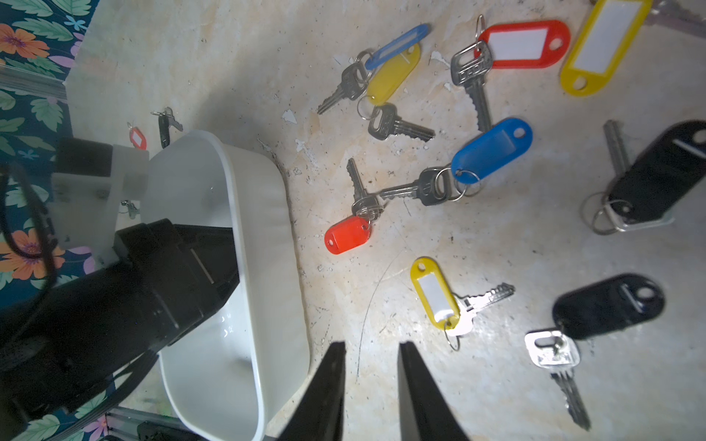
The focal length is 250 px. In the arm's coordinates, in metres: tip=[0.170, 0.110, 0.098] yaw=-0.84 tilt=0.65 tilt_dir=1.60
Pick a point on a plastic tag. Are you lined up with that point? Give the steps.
Plastic tag: pixel (498, 146)
Going straight down, the gripper lands at: (428, 286)
Error right in the image ~ 0.041 m
Error up in the image ~ 0.087 m
Image right, in the arm's axes = (cos(yaw), sin(yaw)) = (cos(-0.84), sin(-0.84)) = (0.667, -0.745)
Image up, in the arm's axes = (-sin(yaw), cos(yaw)) = (0.745, 0.667)
Move = error right * image right + error up * image up = 0.041 * (0.667, -0.745) + 0.087 * (0.745, 0.667) = (0.092, 0.027) m
Target = tip + move = (0.170, 0.110) + (0.092, 0.027) = (0.262, 0.137) m
Distance to move = sqrt(0.092**2 + 0.027**2) = 0.096 m
Lined up (within 0.02 m)? 0.096 >= 0.02, so no
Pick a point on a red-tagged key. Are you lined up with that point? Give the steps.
Red-tagged key: pixel (349, 233)
Going straight down, the gripper lands at: (428, 286)
Error right in the image ~ -0.065 m
Error up in the image ~ 0.031 m
Image right, in the arm's axes = (cos(yaw), sin(yaw)) = (cos(-0.84), sin(-0.84)) = (0.667, -0.745)
Image up, in the arm's axes = (-sin(yaw), cos(yaw)) = (0.745, 0.667)
Move = error right * image right + error up * image up = -0.065 * (0.667, -0.745) + 0.031 * (0.745, 0.667) = (-0.020, 0.069) m
Target = tip + move = (0.170, 0.110) + (-0.020, 0.069) = (0.150, 0.179) m
Distance to move = sqrt((-0.020)**2 + 0.069**2) = 0.072 m
Lined up (within 0.02 m)? 0.072 >= 0.02, so no
